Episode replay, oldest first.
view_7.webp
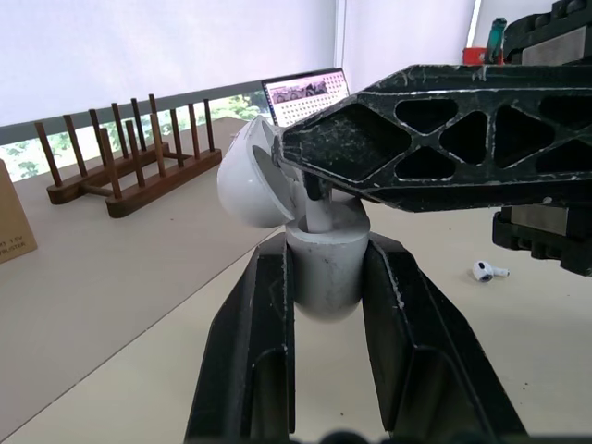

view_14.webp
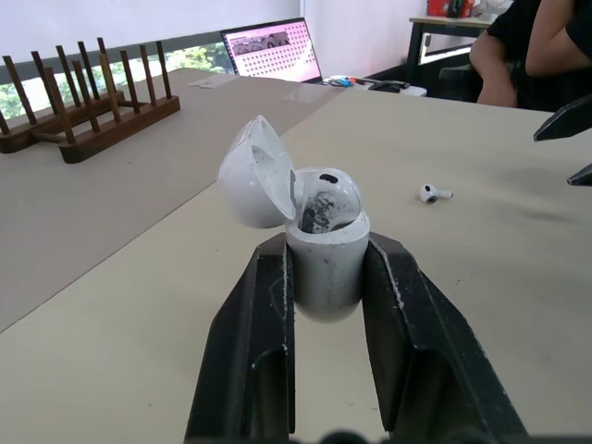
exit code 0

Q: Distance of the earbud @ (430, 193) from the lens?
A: 30.2 centimeters.
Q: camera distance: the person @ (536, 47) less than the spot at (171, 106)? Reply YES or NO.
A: NO.
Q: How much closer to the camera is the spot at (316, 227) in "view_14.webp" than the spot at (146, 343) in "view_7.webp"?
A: 14.7 centimeters.
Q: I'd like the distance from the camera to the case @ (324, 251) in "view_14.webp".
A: 7.9 centimeters.
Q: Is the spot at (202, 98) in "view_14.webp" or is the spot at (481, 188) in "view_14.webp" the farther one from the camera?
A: The spot at (202, 98) in "view_14.webp".
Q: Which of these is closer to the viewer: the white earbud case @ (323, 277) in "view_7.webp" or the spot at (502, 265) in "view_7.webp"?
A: The white earbud case @ (323, 277) in "view_7.webp".
